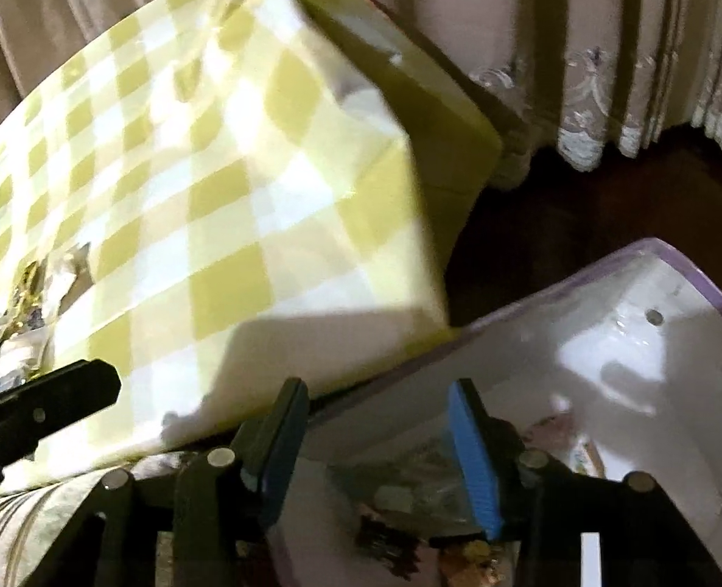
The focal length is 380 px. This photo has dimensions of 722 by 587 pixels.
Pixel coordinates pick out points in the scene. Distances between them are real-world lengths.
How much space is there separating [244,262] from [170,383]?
0.091 metres

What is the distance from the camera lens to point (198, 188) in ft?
0.980

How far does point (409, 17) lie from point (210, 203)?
0.539 meters

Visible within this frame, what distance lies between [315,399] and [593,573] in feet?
0.859

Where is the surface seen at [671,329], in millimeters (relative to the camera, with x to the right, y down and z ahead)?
(245, 28, 221)

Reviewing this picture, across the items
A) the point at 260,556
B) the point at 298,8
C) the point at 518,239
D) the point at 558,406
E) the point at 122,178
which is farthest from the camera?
the point at 518,239

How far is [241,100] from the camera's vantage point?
28.6 centimetres

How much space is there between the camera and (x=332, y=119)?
22.3 cm

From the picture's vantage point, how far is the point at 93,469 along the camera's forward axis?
189mm

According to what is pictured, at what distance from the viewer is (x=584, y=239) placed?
909 mm

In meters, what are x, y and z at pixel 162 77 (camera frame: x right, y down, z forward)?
(-0.275, -0.295, 0.397)

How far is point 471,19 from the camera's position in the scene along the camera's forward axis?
51.8cm

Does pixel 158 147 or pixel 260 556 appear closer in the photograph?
pixel 260 556

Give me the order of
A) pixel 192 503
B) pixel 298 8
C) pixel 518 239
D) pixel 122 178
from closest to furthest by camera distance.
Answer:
1. pixel 192 503
2. pixel 298 8
3. pixel 122 178
4. pixel 518 239

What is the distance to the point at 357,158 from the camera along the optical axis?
0.740 feet

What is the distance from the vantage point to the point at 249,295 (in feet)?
0.725

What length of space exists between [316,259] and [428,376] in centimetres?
9.7

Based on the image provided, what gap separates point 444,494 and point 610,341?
19.6 cm

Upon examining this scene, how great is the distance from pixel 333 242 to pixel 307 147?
78mm

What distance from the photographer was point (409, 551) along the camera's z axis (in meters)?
0.200

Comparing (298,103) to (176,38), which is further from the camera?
(176,38)

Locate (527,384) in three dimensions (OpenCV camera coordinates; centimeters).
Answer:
(13.6, 7.5, 28.0)

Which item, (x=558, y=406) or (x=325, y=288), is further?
(x=558, y=406)
